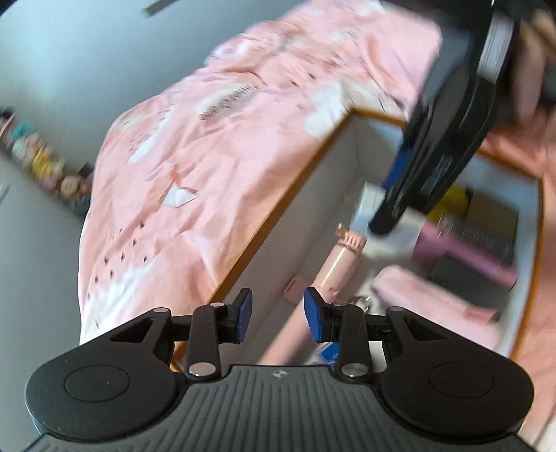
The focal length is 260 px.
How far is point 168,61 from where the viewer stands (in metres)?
1.406

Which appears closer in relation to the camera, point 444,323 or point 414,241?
point 444,323

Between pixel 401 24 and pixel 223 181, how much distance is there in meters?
0.425

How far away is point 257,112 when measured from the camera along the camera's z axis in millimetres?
383

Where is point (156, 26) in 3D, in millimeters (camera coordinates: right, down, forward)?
(-842, -1386, 1177)

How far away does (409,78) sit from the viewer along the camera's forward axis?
328mm

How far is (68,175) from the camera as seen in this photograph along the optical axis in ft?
4.907

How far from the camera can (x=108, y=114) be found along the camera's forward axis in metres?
1.424

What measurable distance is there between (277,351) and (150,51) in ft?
6.365

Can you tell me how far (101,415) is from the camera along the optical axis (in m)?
0.034

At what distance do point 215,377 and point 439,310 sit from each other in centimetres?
14.2

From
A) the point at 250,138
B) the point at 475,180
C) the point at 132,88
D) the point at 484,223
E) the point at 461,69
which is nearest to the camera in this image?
the point at 461,69

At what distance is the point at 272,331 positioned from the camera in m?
0.243

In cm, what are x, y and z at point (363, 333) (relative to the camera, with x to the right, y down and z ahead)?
(2.7, 3.4, 7.6)

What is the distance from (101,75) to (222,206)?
1.810 meters

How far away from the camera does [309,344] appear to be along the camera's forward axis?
8.47 inches

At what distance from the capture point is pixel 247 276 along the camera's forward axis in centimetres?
21.4

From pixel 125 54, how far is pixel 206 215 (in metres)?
1.776

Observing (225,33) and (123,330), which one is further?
(225,33)

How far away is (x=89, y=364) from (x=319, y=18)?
106.3 cm

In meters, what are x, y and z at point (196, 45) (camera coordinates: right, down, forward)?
(-0.597, -1.315, 1.416)

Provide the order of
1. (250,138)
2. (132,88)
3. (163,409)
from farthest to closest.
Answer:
(132,88) → (250,138) → (163,409)

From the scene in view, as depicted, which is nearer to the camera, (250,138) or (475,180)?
(475,180)
